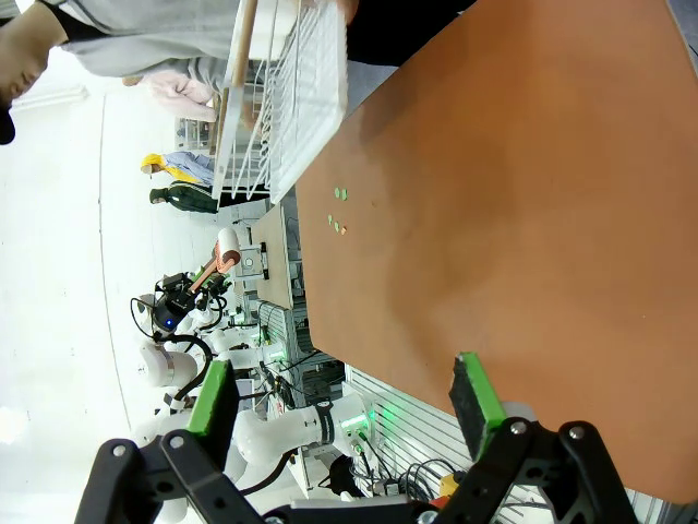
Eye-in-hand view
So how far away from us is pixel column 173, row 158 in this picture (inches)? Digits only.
138.7
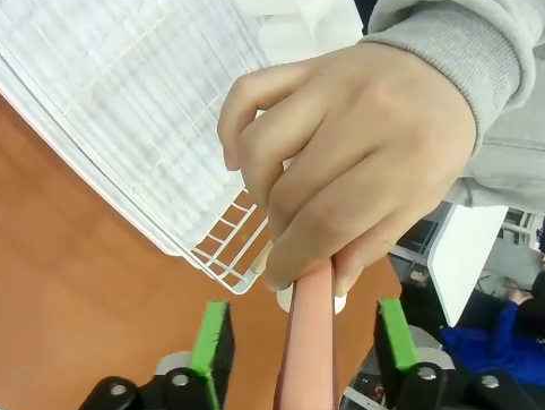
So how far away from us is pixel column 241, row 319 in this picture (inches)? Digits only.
24.5
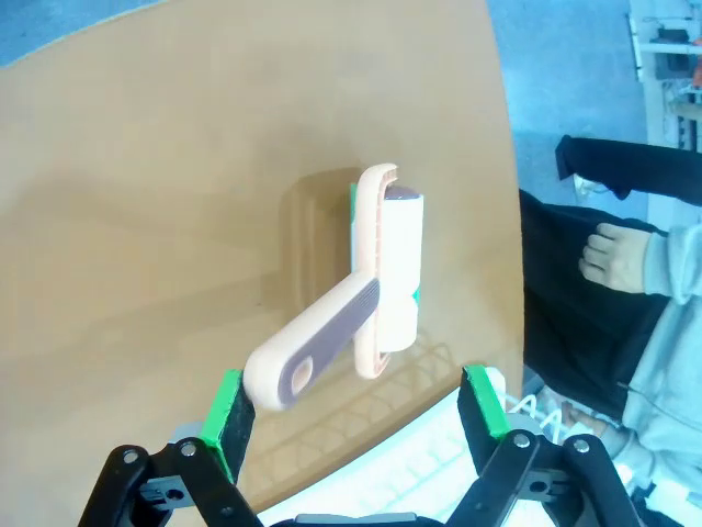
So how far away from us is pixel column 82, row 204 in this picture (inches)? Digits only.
6.9
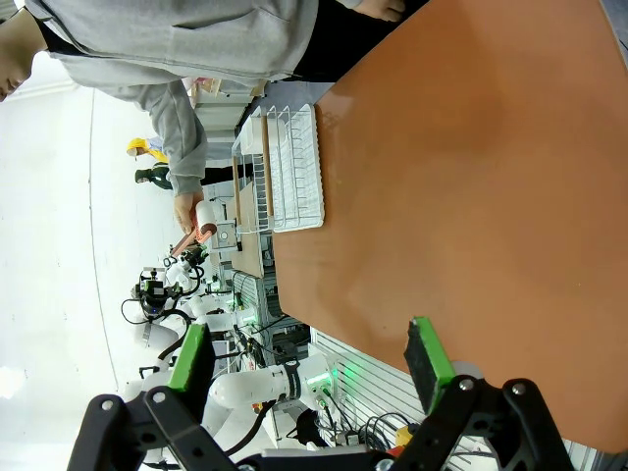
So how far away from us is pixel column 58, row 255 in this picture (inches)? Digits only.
128.8
